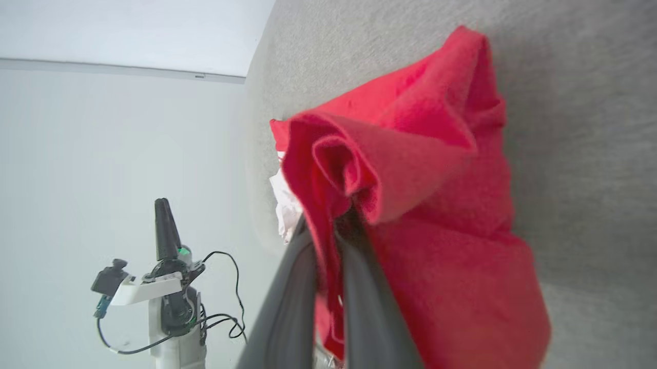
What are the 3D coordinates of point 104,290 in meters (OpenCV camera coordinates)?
(-0.292, 0.143, 0.314)

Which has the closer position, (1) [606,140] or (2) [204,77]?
(1) [606,140]

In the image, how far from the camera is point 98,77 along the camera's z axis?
85.5 centimetres

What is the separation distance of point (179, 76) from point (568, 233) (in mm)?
1207

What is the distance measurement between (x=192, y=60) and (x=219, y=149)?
1.130 feet

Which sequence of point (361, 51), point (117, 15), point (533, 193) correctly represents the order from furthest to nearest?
1. point (117, 15)
2. point (361, 51)
3. point (533, 193)

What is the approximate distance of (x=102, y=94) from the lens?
85.8cm

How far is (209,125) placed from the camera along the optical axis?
1.01m

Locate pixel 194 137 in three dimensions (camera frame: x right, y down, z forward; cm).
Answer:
(-52.1, -17.6, 97.7)

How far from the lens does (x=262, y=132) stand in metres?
0.55

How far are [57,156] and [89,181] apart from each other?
0.12 m

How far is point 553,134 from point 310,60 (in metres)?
0.28

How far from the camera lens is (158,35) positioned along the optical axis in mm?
766

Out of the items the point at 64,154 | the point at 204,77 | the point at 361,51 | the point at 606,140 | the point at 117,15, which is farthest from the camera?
the point at 204,77

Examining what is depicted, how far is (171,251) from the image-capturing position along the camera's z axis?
32.9cm

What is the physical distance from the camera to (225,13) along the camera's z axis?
699mm

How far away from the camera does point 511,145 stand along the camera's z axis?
12.8 centimetres

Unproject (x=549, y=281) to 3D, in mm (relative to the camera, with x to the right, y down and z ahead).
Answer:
(113, 51, 123)

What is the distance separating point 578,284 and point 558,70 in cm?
10.1

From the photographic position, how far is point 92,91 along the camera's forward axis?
2.766 feet

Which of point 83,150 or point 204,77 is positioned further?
point 204,77

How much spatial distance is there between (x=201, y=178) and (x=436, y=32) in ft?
3.23

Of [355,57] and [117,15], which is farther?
[117,15]
